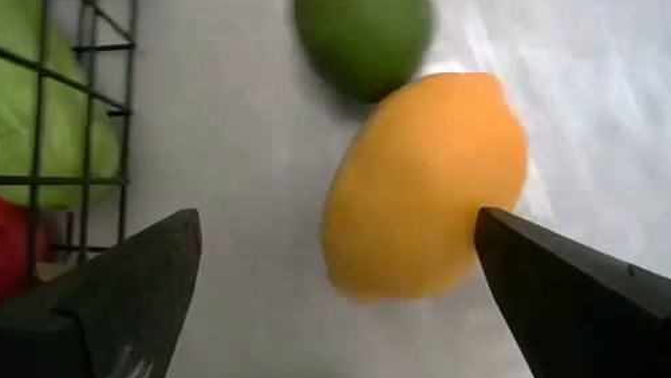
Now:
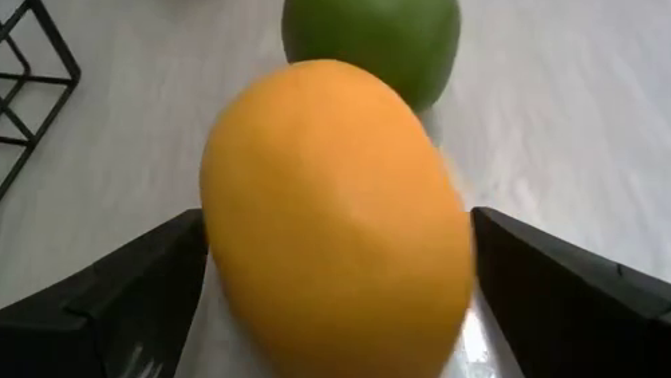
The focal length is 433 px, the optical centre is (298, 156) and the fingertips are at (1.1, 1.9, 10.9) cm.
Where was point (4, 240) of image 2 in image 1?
[150, 126]
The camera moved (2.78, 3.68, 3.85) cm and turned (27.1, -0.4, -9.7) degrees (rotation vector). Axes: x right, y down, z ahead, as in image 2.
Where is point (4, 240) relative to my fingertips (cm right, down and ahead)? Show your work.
Same point in image 1: (150, 126)
Lens distortion: small
Without the rotation = (150, 126) rotated by (-27.1, 0.4, 9.7) degrees = (133, 312)
Parallax in x = 133 − 4 = 129 px
Pixels from centre = 133 − 298 = -165 px
Depth = (focal length × move right − pixels from centre × move ahead) ÷ parallax = (433 × 2.78 − (-165) × 3.85) ÷ 129 = (1203.74 − (-635.25)) ÷ 129 = 1838.99 ÷ 129 = 14.3 cm
Right of the camera = (x − centre x) × depth ÷ focal length = (4 − 298) × 14.3 ÷ 433 = -9.7 cm
Down from the camera = (y − centre y) × depth ÷ focal length = (240 − 156) × 14.3 ÷ 433 = 2.8 cm
Offset = (right, down, depth) − fingertips = (-9.7, 2.8, 14.3) − (1.1, 1.9, 10.9) = (-10.8, 0.9, 3.4) cm
Between the fingers? no
